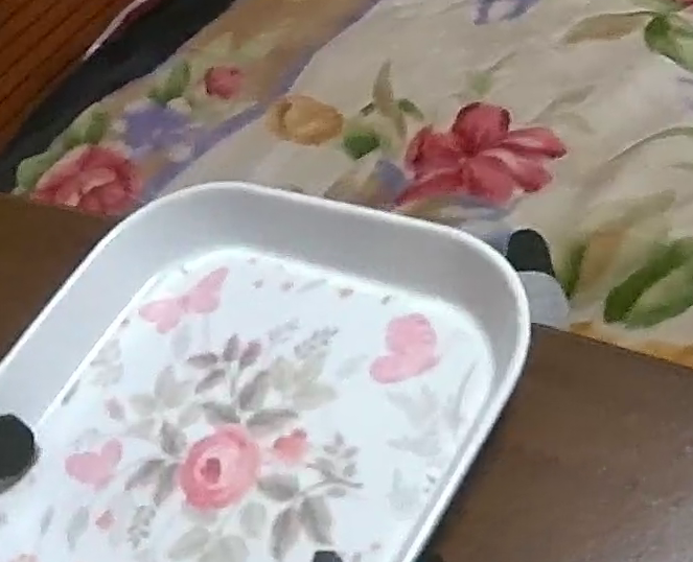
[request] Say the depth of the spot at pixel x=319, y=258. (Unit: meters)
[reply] The depth is 0.217 meters.
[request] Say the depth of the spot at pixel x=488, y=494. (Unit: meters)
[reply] The depth is 0.176 meters.
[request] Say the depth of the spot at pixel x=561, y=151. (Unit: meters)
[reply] The depth is 0.644 meters.
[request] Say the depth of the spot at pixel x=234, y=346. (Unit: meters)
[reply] The depth is 0.209 meters.
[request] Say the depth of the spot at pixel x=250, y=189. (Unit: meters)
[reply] The depth is 0.225 meters.
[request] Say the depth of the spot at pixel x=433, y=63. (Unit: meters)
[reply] The depth is 0.769 meters.
